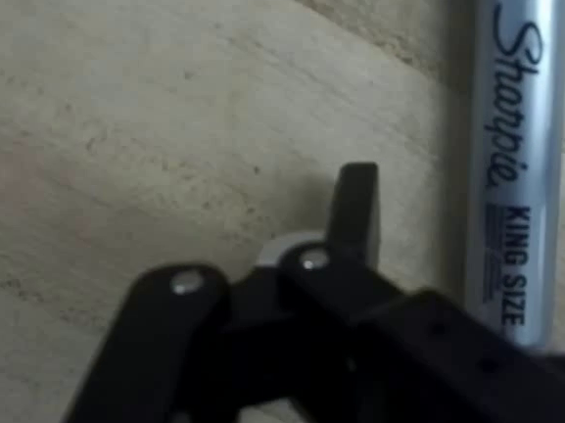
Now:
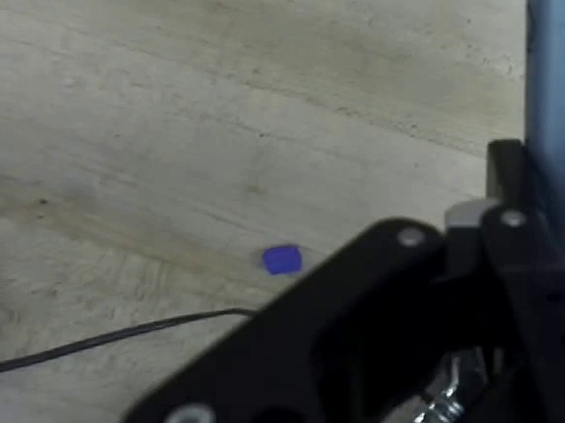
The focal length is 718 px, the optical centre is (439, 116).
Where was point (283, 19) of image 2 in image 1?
out of view
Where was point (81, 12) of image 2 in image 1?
out of view
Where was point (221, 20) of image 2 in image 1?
out of view
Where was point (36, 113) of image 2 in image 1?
out of view
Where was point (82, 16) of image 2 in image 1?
out of view
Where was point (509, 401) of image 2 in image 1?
on the gripper
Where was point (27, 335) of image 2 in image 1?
out of view
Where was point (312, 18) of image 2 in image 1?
out of view
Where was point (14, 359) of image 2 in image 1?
out of view
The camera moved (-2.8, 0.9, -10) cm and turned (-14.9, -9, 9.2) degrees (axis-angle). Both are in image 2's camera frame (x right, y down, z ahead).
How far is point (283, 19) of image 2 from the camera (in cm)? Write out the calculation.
Same point in image 1: out of view, so can't triangulate
Depth by eye ≈ 27.0 cm
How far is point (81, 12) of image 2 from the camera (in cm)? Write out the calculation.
Same point in image 1: out of view, so can't triangulate
Depth by eye ≈ 27.0 cm
